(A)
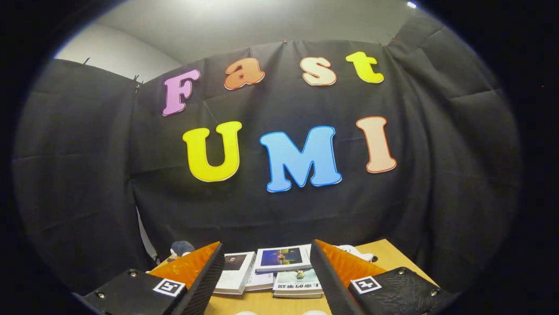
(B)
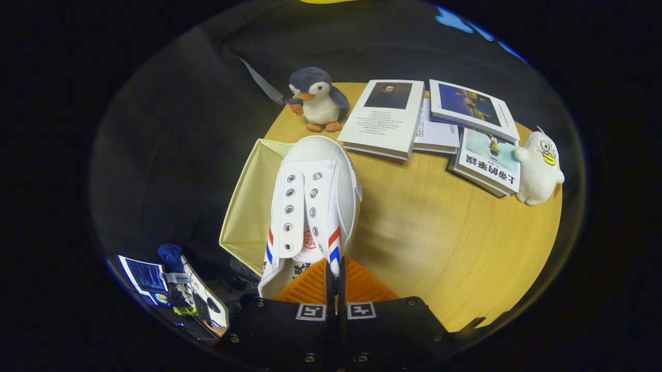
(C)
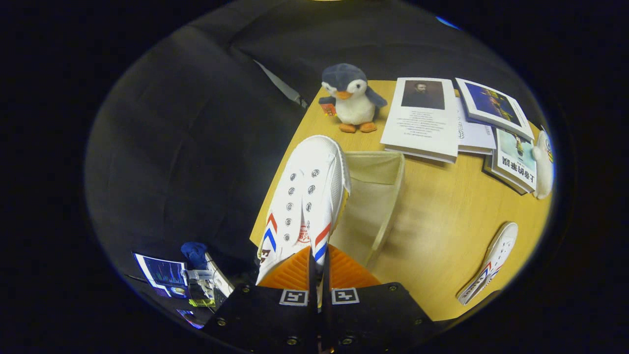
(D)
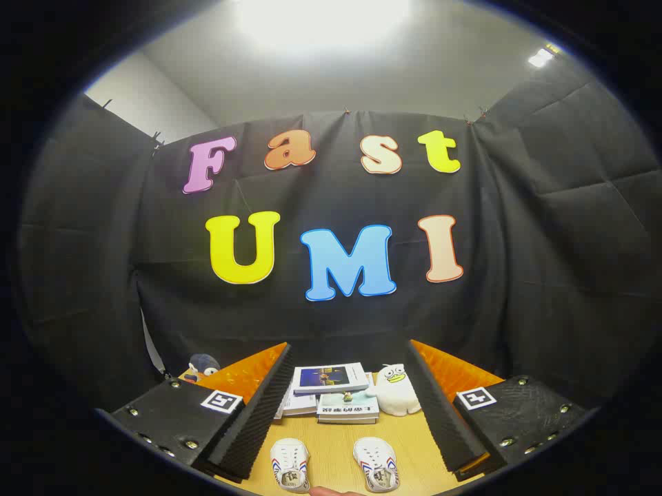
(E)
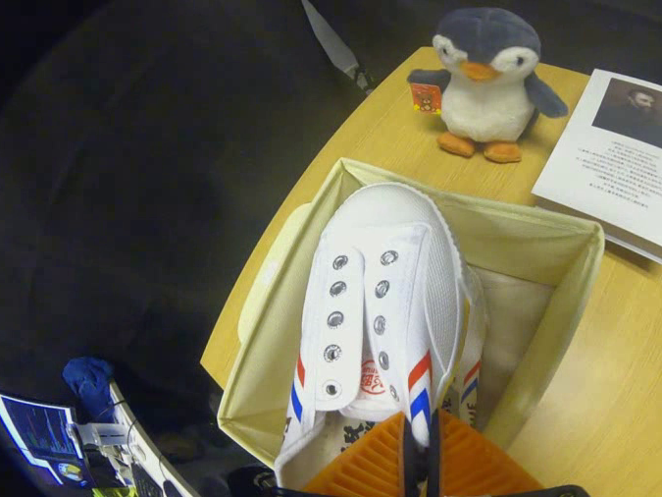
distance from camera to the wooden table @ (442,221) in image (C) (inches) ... 10
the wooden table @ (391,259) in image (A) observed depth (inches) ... 20
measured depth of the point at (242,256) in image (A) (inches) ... 24
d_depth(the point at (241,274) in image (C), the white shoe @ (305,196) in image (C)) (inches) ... 34
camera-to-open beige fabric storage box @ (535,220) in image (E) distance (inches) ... 6
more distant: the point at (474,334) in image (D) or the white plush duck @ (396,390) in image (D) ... point at (474,334) in image (D)
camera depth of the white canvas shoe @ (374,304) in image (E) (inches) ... 5
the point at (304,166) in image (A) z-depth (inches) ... 32
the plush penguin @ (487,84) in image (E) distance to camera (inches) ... 10
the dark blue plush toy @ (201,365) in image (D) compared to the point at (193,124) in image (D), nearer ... dark blue plush toy @ (201,365) in image (D)
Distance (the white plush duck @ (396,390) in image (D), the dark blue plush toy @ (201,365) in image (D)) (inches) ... 23
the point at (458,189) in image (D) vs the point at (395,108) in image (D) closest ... point at (458,189) in image (D)
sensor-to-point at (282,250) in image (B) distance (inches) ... 5
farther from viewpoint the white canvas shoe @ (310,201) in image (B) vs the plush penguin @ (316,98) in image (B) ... plush penguin
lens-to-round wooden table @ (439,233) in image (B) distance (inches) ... 12
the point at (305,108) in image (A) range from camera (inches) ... 34
